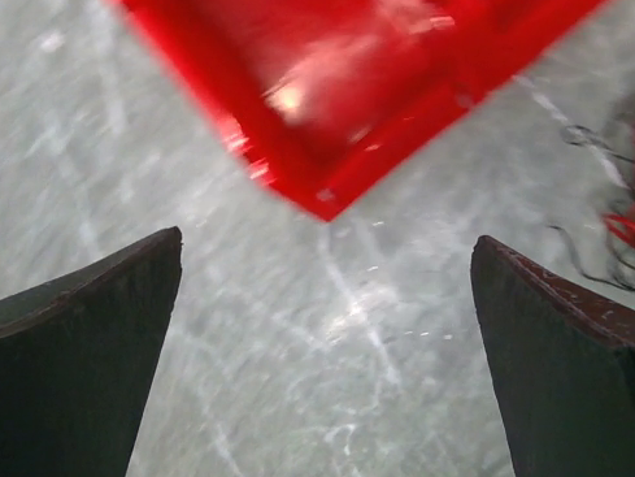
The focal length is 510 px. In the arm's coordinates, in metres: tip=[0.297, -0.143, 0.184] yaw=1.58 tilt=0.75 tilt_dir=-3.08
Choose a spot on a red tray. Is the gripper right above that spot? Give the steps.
Red tray: at (336, 11)
Spot straight below the gripper: (347, 185)
Error right in the image ≈ -0.009 m
Error up in the image ≈ 0.099 m
Image right, in the arm's axes = (cos(yaw), sin(yaw)) = (cos(1.58), sin(1.58)) = (-0.009, 1.000)
Image up, in the arm's axes = (-sin(yaw), cos(yaw)) = (-1.000, -0.009)
Move = error right · image right + error up · image up = -0.009 · (-0.009, 1.000) + 0.099 · (-1.000, -0.009) = (-0.099, -0.010) m
New position = tip + move = (0.297, -0.143) + (-0.099, -0.010) = (0.198, -0.153) m
Length of the move = √((-0.099)² + (-0.010)²) = 0.100 m
Lined up (within 0.02 m)? 0.100 ≥ 0.02, so no
